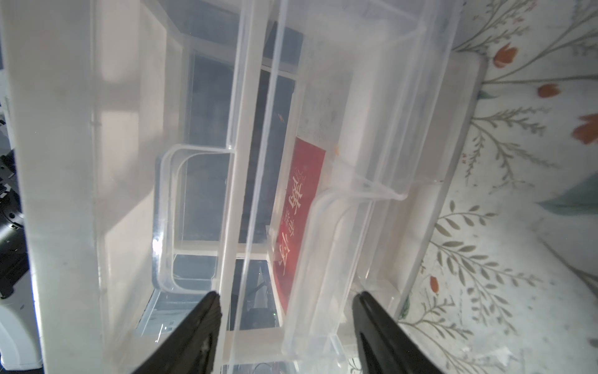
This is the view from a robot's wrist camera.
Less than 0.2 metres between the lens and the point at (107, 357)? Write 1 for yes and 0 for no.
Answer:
1
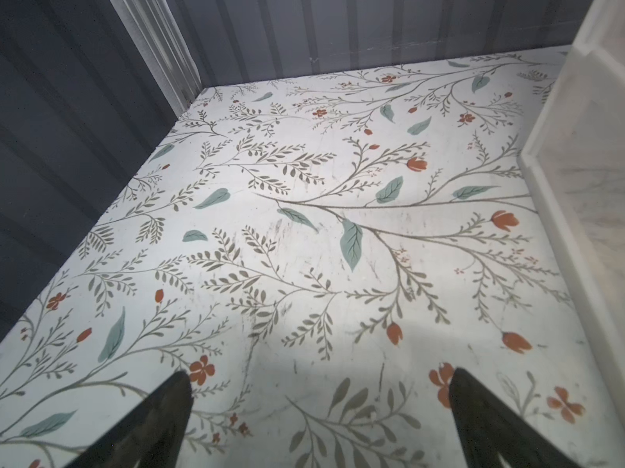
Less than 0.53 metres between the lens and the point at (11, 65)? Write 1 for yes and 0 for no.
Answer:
1
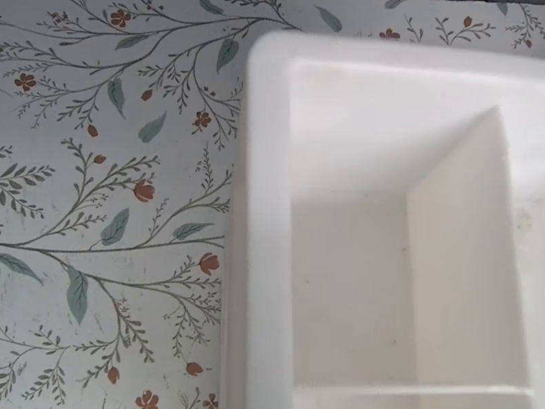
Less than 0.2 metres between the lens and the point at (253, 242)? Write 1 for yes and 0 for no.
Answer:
1
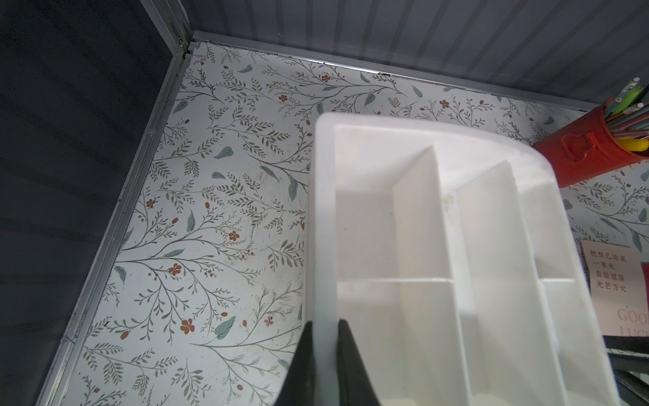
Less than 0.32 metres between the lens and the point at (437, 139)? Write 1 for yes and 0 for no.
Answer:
1
